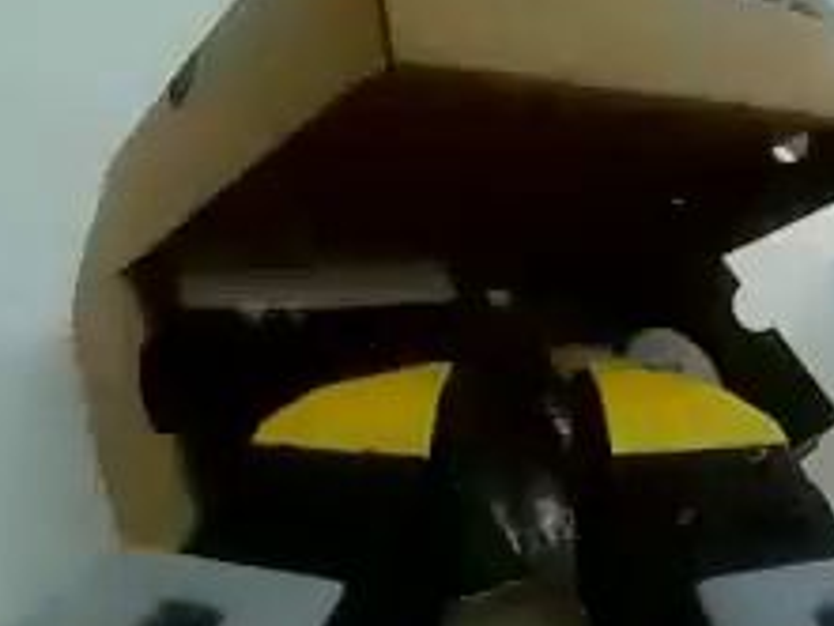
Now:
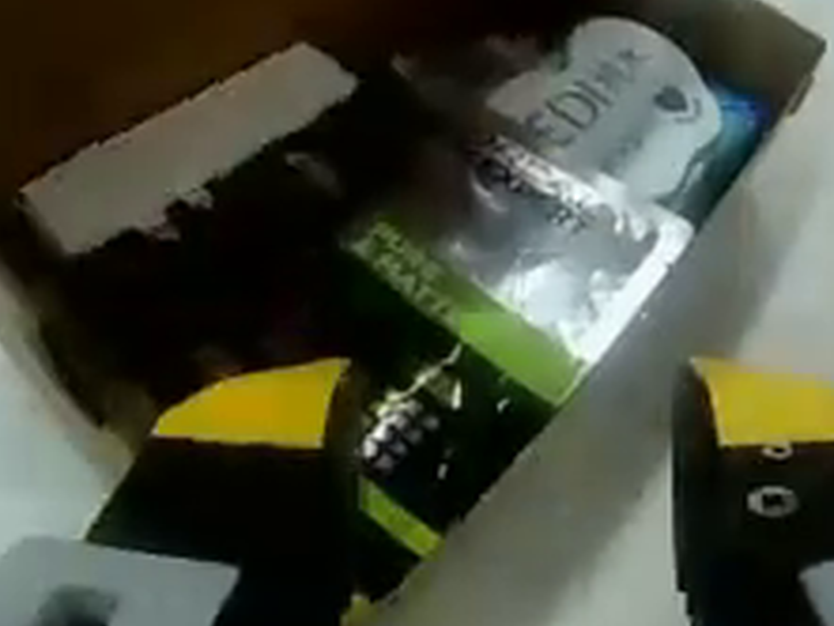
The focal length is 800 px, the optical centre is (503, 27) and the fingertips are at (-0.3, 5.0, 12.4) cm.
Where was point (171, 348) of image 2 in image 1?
[223, 411]
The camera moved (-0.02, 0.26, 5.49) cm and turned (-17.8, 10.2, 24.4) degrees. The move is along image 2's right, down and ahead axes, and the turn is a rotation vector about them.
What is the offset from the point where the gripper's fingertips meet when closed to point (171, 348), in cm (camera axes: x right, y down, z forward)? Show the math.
In image 1: (223, 411)
Lens distortion: too large to triangulate
Depth ≈ 17.0 cm
Right of the camera ≈ -8.0 cm
Down from the camera ≈ 7.8 cm
Offset = (right, down, depth) - fingertips = (-8.0, 7.8, 17.0) - (-0.3, 5.0, 12.4) = (-7.7, 2.8, 4.6) cm
Is that point where the fingertips would close? no
